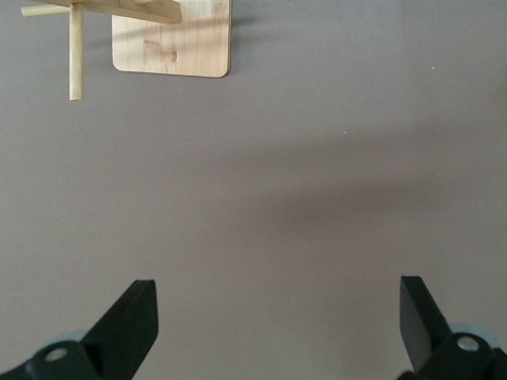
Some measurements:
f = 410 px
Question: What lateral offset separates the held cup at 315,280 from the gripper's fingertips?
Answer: I can't see the held cup here.

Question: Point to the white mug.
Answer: I can't answer that: there isn't a white mug in the photo.

